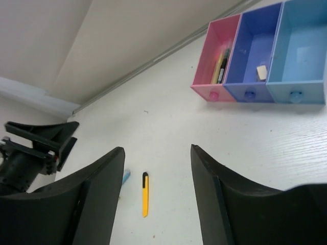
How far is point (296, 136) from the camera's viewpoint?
0.33m

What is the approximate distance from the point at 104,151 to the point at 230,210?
0.64m

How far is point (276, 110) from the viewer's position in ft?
1.20

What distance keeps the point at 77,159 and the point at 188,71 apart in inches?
20.58

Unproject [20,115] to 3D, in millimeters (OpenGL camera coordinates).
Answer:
(-631, 35, -876)

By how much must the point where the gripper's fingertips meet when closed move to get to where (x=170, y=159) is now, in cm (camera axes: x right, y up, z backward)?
(2.0, -6.6, -32.9)

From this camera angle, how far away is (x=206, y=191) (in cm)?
9.8

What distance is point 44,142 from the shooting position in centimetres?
34.4

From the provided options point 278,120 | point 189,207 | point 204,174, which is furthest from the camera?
point 189,207

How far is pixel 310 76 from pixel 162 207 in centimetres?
38.4

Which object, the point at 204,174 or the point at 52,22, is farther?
the point at 52,22

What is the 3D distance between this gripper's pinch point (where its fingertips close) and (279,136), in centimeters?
28.5

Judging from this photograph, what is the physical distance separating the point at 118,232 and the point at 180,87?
0.40 m

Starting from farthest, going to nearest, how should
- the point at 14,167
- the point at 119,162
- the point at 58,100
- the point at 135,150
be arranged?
the point at 58,100 → the point at 135,150 → the point at 14,167 → the point at 119,162

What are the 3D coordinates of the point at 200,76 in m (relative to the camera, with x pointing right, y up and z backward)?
(0.077, 0.103, -0.436)

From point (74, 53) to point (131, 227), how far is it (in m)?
0.56

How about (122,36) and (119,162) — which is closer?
(119,162)

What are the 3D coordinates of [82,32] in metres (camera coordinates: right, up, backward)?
(-0.241, 0.273, -0.592)

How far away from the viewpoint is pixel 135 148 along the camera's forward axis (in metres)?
0.57

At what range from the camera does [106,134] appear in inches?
27.12

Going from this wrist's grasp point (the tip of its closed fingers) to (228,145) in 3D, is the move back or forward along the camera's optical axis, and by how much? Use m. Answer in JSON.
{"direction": "forward", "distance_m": 0.251}

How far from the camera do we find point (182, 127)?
489 mm

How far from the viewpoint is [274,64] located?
33.7 cm

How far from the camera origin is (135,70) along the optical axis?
729 mm

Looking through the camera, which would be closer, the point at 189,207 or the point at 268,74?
the point at 268,74

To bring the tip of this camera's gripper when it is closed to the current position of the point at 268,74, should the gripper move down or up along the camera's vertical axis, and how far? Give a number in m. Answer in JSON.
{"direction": "up", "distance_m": 0.099}

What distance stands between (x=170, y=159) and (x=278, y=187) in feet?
0.76
